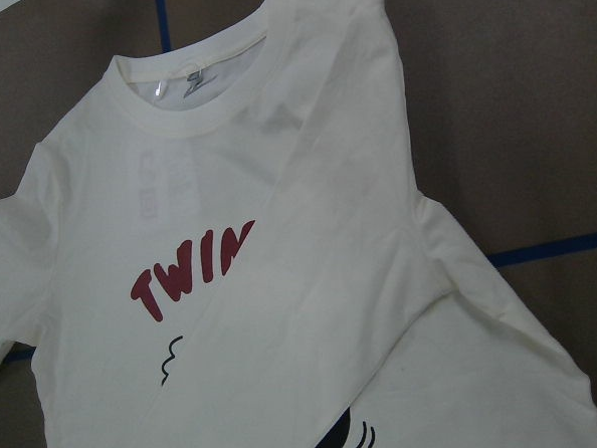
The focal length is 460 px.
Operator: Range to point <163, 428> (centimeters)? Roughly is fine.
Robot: Looks like 42 centimeters.
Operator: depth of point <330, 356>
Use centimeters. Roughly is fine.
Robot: It's 36 centimeters away.
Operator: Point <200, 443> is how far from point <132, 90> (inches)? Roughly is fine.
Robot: 13 inches
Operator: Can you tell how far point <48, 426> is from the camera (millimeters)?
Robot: 468 millimeters or so.
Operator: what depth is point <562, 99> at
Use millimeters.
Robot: 323 millimeters.
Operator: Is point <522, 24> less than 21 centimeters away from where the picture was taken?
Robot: no
